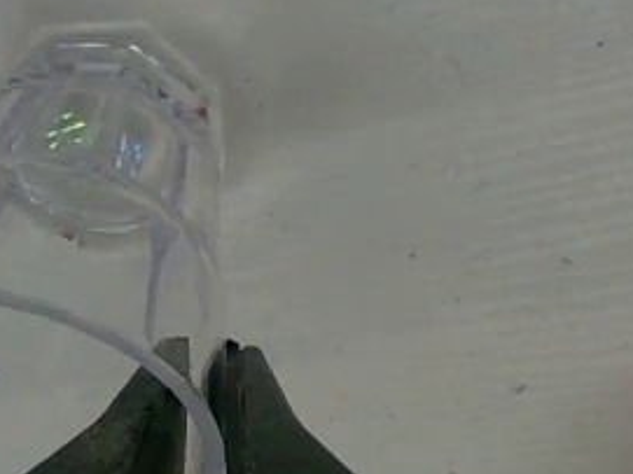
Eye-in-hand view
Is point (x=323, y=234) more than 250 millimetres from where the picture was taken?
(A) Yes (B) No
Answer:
(B) No
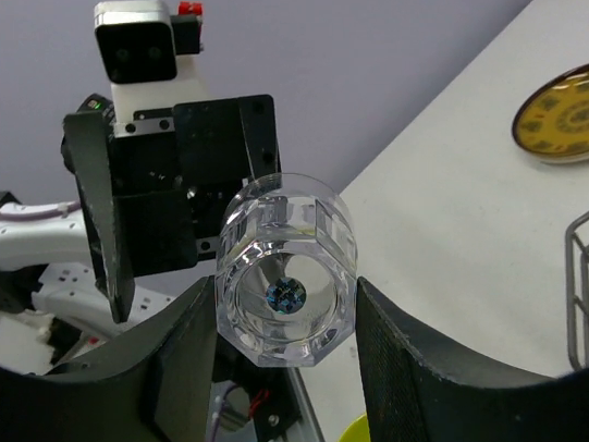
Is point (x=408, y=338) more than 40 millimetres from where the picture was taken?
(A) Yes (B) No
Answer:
(A) Yes
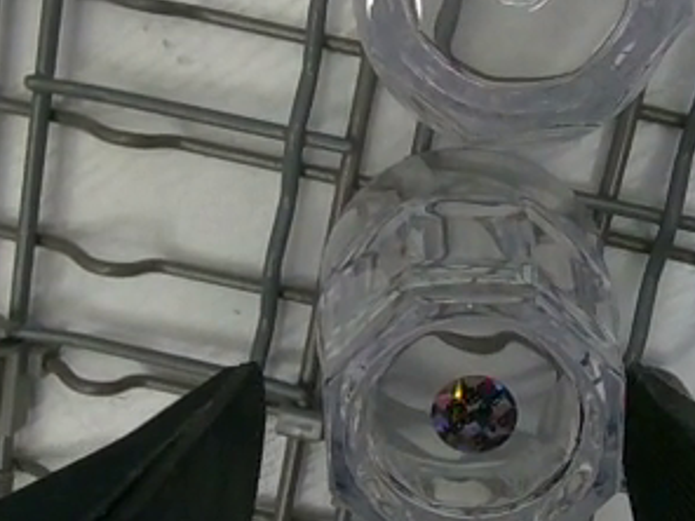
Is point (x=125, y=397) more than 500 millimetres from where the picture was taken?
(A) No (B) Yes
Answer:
(A) No
